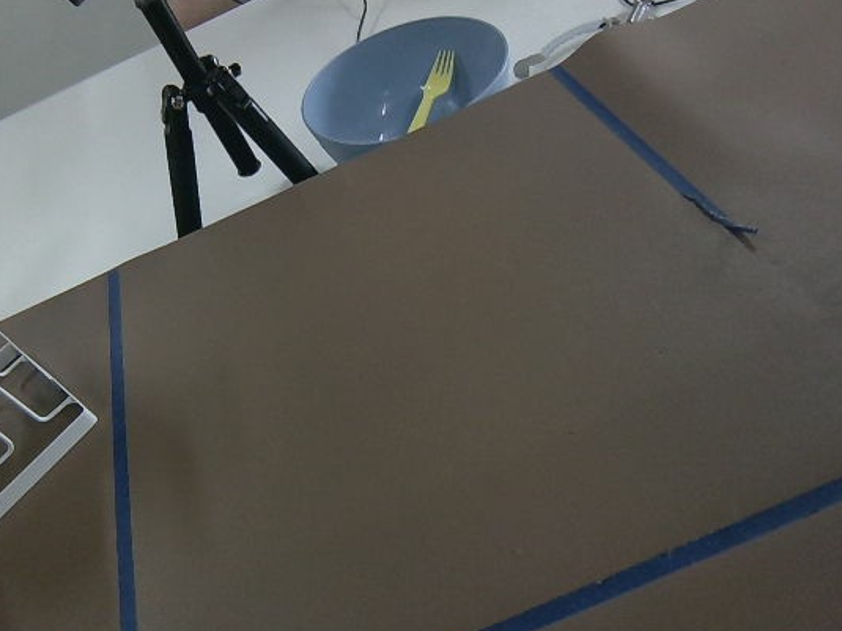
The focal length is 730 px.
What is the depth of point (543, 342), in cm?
42.1
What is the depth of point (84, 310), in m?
0.58
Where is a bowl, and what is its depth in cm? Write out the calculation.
Pixel: (359, 103)
Edge pixels: (305, 123), (501, 33)
Size in pixels = √((501 - 305)² + (123 - 33)²) = 216 px
True size ≈ 19.3 cm
Distance from the camera = focal length × true size / size in pixels = 730 × 19.3 / 216 = 65.2 cm
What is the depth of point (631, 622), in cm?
31.6
